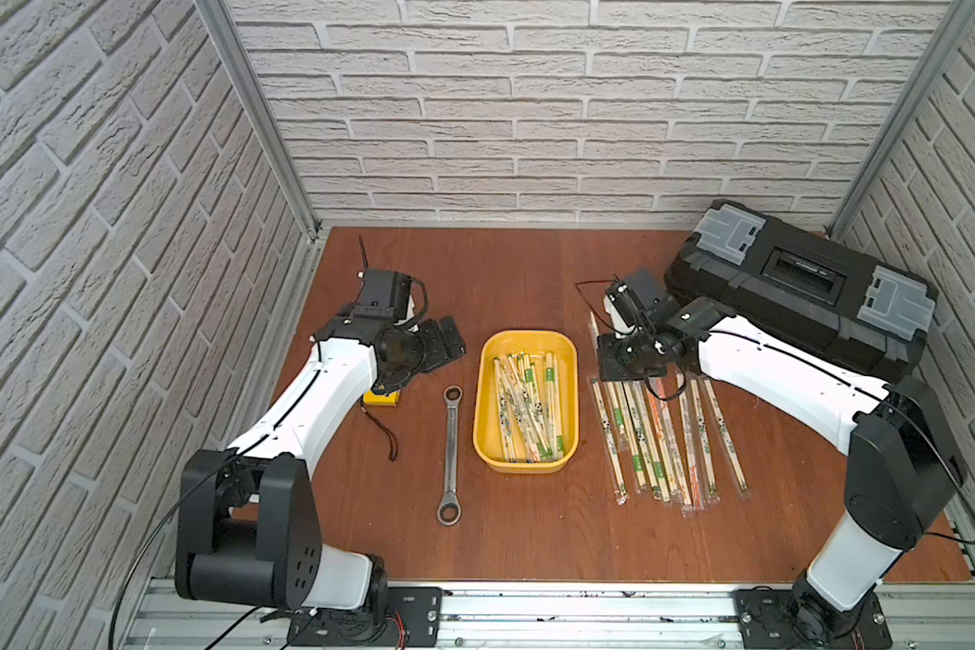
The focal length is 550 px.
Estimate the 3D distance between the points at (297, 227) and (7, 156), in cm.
67.1
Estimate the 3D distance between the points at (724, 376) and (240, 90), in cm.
93.4
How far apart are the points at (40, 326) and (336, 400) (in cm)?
35.5
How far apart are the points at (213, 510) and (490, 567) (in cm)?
47.6
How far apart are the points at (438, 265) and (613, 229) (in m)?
0.397
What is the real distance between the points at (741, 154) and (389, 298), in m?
0.789
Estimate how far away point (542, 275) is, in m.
1.159
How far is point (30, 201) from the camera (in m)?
0.579
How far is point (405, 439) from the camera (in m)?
0.923
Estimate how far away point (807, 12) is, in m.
0.906
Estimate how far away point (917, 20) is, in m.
0.919
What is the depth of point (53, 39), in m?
0.602
